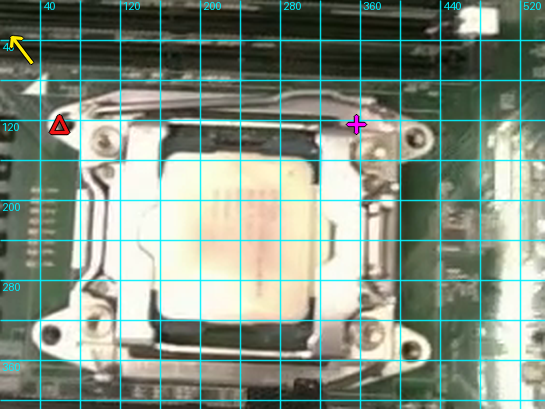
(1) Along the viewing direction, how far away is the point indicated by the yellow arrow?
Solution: Roughly 0.202 m.
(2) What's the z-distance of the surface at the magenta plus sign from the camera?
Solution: Roughly 0.204 m.
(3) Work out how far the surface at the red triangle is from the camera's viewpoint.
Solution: Roughly 0.205 m.
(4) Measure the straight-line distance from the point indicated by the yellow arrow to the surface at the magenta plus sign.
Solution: Roughly 0.096 m.
